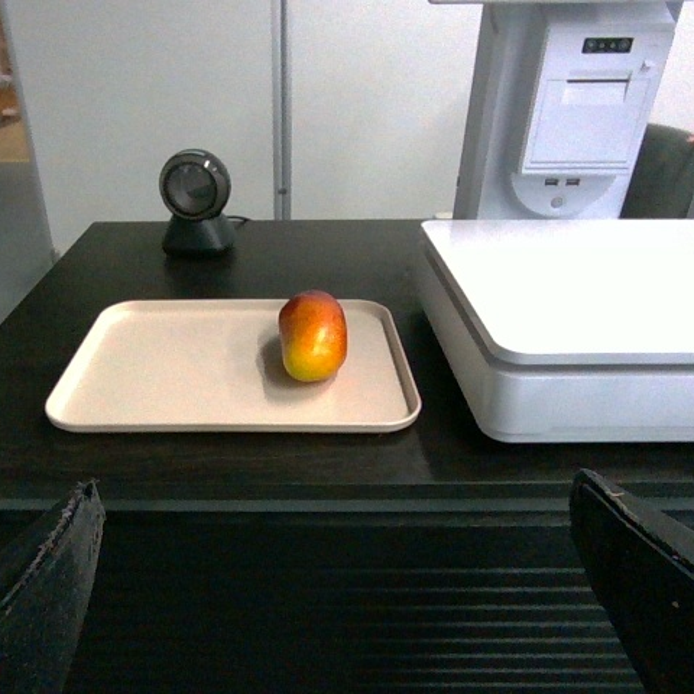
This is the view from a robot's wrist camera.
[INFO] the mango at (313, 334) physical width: 6 cm
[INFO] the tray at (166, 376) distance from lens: 52 cm
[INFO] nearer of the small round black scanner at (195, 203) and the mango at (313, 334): the mango
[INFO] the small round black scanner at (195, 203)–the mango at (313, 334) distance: 35 cm
